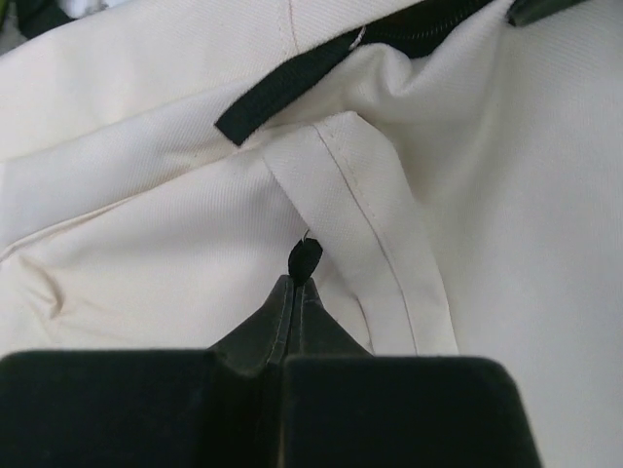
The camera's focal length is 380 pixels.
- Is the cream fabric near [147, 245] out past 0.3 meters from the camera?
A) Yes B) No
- B)
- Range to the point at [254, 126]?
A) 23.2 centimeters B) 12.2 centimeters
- B)
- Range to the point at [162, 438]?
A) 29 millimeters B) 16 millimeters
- A)
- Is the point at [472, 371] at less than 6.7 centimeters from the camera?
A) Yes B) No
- A)
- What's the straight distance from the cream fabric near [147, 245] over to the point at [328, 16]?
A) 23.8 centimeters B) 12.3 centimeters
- B)
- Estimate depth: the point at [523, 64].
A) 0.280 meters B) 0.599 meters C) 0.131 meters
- C)
